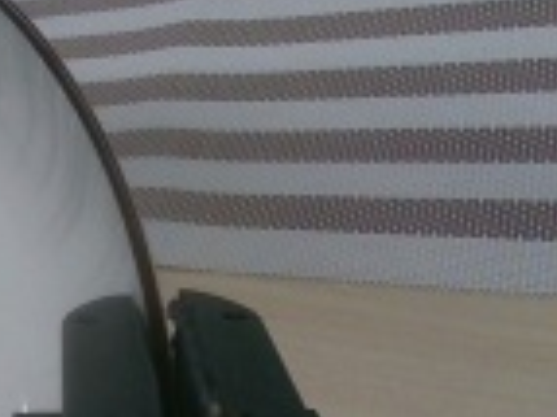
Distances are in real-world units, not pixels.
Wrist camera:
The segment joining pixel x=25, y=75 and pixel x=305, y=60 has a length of 15.0cm.
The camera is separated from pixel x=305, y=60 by 28.0cm.
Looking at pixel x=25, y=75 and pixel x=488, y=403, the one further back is pixel x=488, y=403.
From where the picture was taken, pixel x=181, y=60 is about 29.4cm away.
